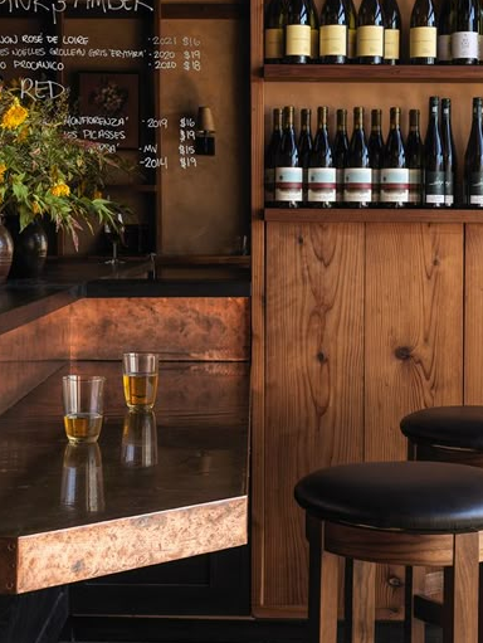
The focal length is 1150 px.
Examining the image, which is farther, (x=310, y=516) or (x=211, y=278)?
(x=211, y=278)

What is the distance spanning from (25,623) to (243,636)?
887 mm

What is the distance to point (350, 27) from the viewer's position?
3.48m

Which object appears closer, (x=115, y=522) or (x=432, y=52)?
(x=115, y=522)

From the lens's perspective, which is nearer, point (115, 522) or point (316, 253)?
point (115, 522)

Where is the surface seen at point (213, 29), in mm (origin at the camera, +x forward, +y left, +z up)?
(3467, 87, 896)

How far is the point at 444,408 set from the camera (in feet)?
9.44

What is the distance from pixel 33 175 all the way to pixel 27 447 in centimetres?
91

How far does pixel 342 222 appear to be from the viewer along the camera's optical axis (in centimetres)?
341

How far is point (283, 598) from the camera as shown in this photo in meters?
3.53

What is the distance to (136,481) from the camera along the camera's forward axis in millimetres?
1730

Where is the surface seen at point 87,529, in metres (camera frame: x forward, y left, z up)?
(1.50, 0.20, -0.26)

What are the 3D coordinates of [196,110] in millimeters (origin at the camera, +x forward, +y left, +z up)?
(3503, 138, 651)

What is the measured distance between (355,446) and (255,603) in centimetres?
56

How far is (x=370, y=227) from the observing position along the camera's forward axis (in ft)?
11.3

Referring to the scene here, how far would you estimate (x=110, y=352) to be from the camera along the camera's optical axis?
3.38 meters

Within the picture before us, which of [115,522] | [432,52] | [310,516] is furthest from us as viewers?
[432,52]

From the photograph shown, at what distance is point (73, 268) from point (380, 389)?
0.99 meters

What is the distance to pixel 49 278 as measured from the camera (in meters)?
2.94

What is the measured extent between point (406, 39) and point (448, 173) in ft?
1.48

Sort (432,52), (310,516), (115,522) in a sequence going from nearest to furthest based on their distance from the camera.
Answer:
(115,522) < (310,516) < (432,52)

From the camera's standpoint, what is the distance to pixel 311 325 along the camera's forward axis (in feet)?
11.4

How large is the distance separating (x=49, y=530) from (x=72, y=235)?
84.8 inches
